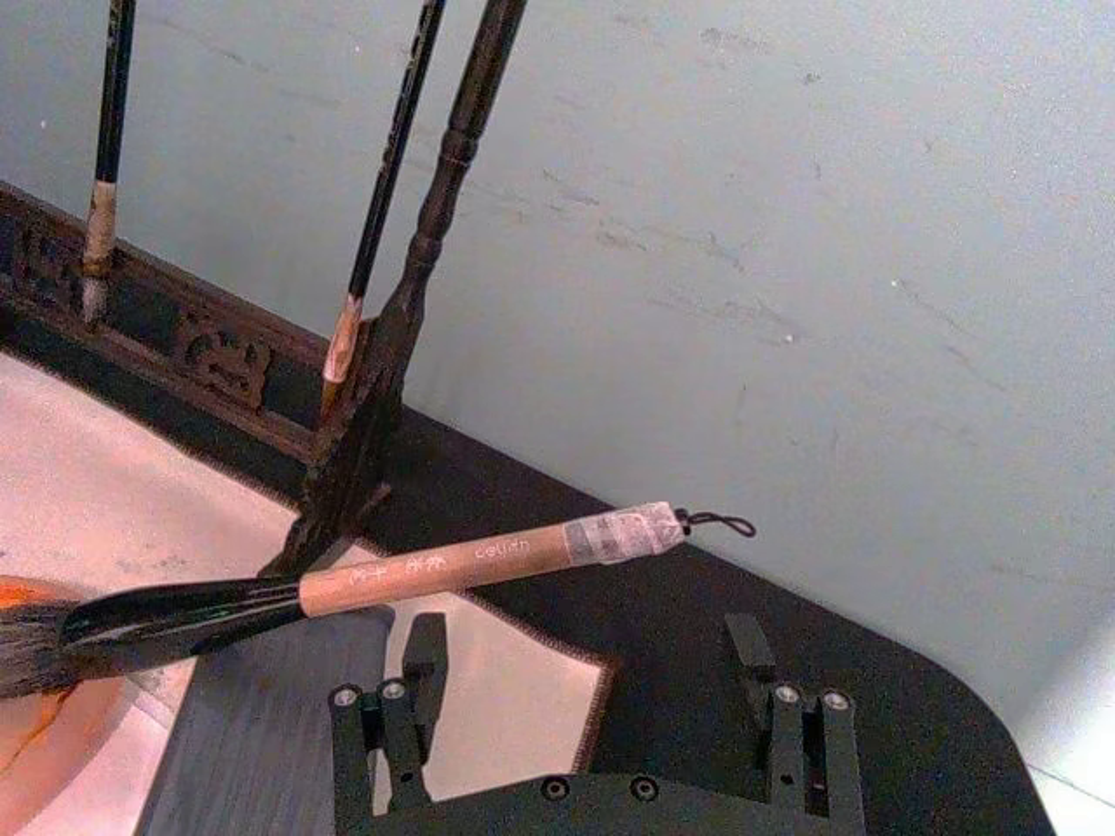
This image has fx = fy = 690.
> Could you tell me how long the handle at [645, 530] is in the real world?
11.5 cm end to end.
